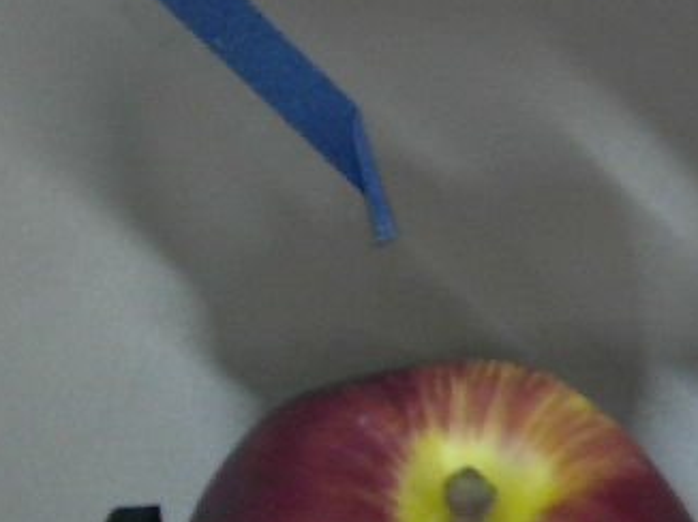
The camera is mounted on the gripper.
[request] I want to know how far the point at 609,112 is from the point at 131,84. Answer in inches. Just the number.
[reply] 2.9
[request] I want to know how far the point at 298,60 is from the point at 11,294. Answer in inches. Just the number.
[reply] 2.6
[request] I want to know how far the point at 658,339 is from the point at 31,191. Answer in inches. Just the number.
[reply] 4.2
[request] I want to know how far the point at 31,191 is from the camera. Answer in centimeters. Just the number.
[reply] 16.5
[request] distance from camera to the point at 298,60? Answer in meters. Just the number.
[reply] 0.151
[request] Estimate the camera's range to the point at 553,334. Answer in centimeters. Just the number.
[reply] 16.6
